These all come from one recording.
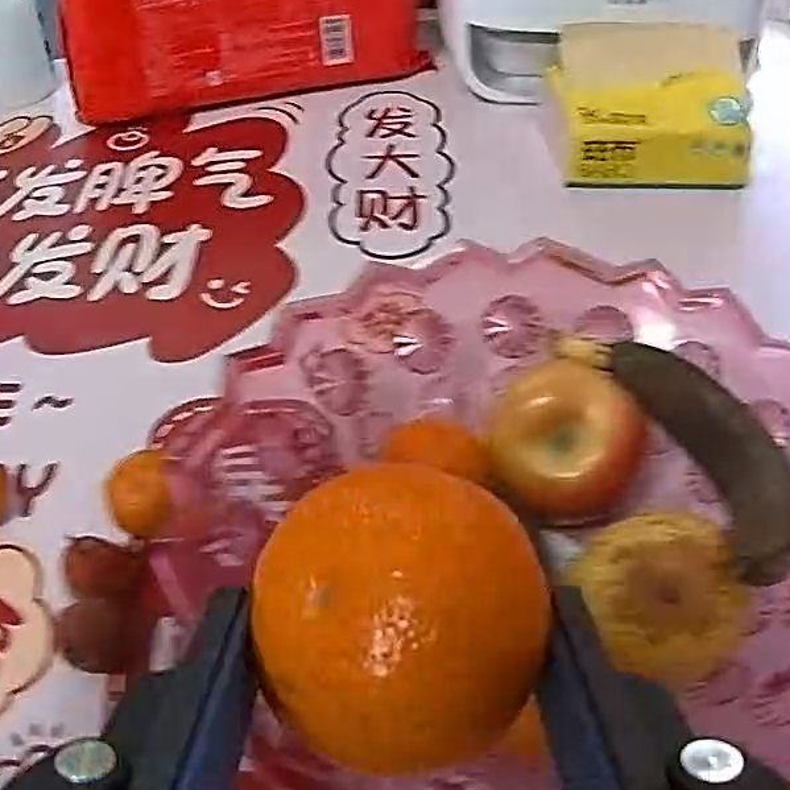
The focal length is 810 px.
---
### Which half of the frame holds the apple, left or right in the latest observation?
right

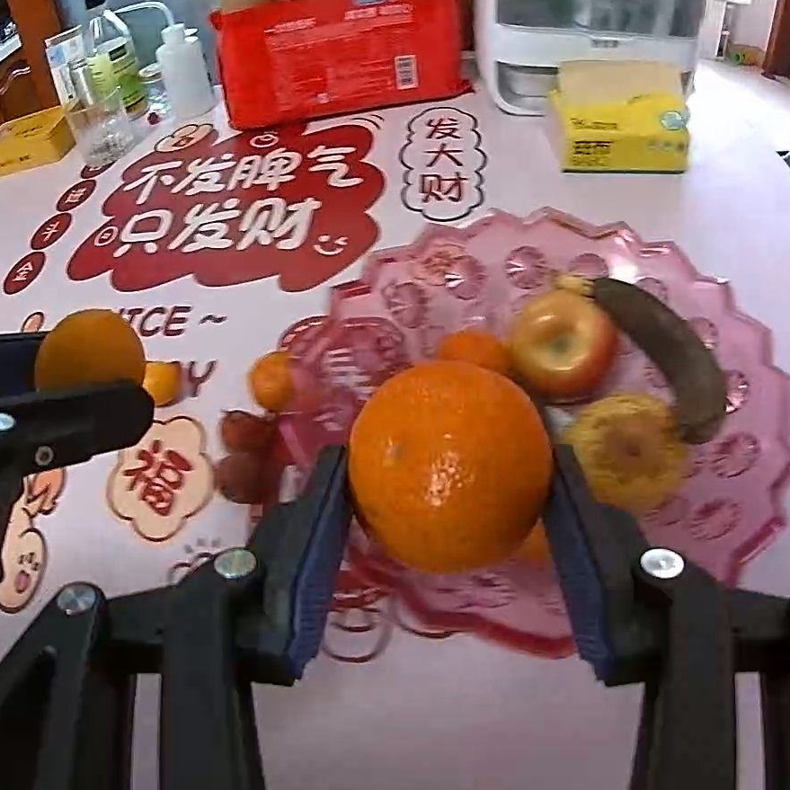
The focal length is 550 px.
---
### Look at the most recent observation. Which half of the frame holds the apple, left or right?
right

